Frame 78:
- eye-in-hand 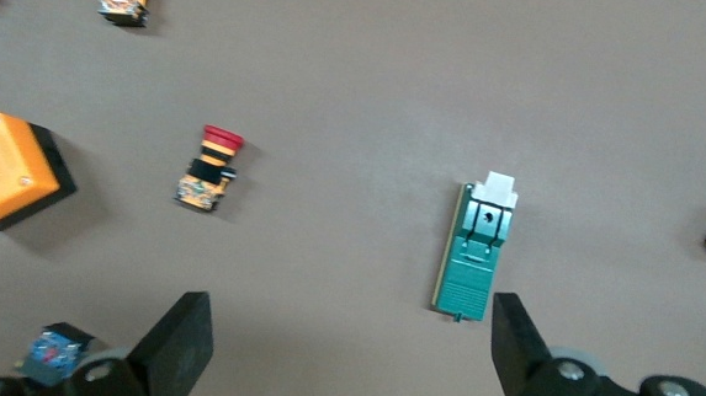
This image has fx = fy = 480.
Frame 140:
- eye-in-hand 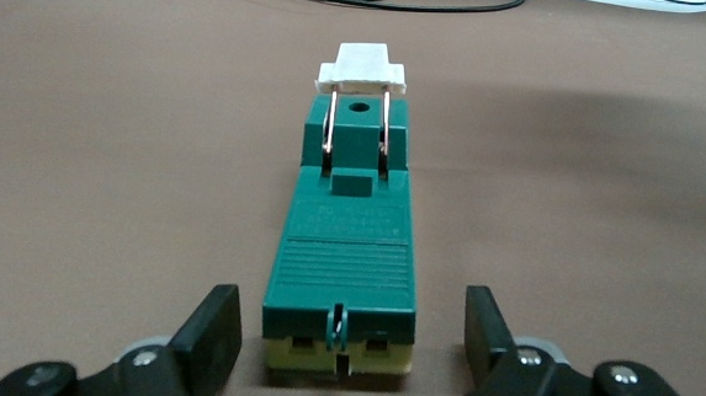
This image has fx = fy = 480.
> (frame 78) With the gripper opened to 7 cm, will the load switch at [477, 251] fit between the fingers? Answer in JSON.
{"answer": true}
